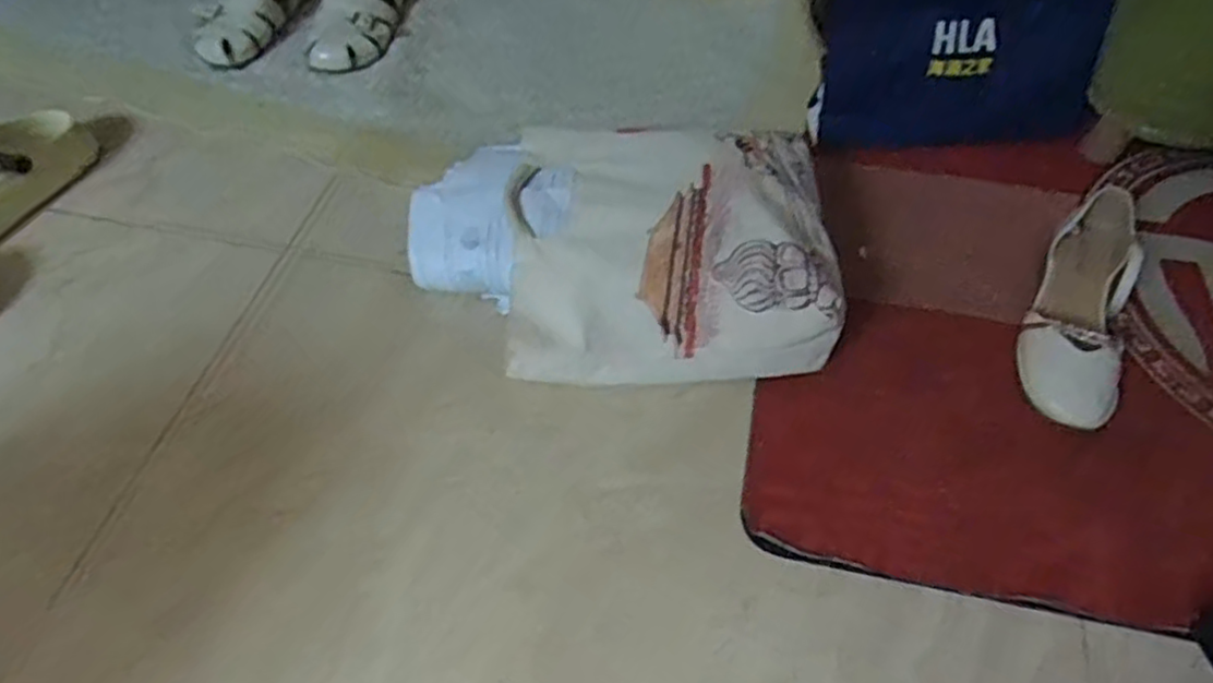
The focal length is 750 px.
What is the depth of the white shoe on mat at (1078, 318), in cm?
72.4
